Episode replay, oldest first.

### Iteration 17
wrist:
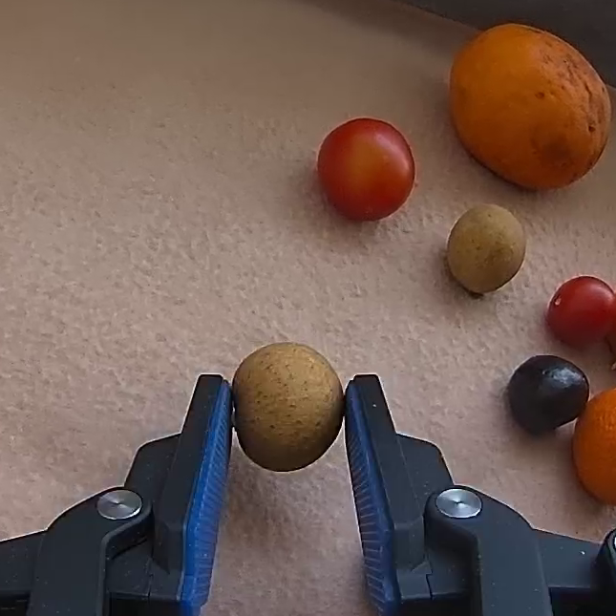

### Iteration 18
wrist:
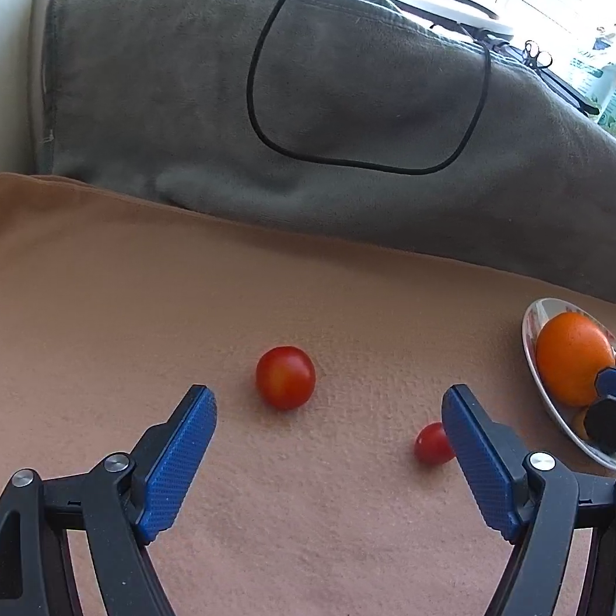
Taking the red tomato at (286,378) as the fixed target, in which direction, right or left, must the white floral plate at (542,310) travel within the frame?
Left

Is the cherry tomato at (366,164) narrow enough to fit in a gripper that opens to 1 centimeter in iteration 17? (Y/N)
N

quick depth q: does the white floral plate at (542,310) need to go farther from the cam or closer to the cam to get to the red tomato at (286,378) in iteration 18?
Closer

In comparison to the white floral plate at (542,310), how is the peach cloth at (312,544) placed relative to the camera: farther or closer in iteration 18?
Closer

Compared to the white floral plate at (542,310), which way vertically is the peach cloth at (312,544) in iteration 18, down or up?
Down

